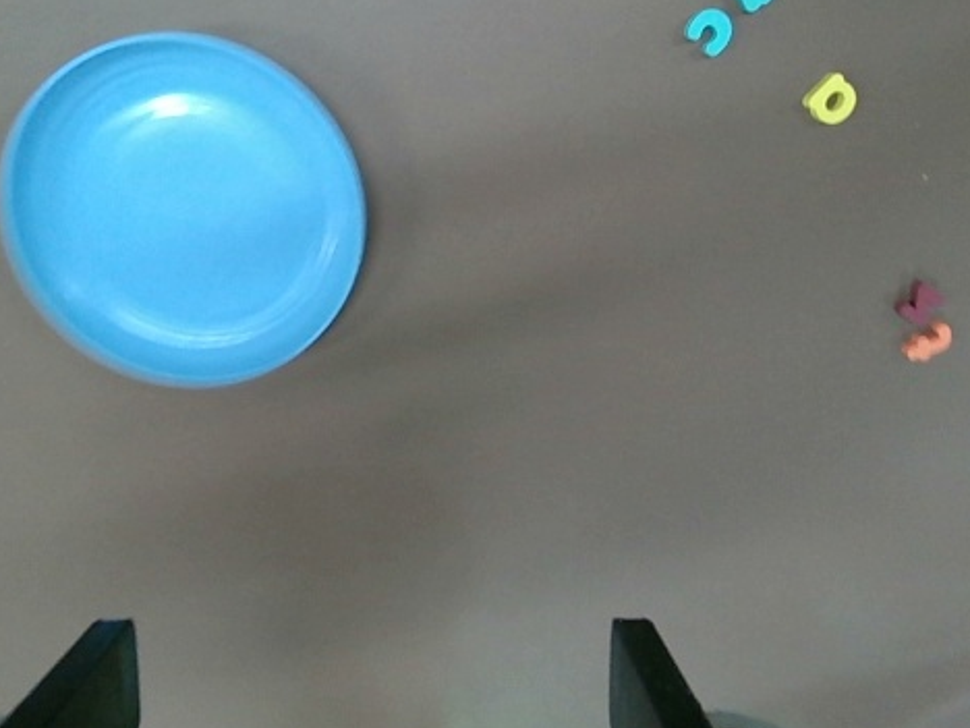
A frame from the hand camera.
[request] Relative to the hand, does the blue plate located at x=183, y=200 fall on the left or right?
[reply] left
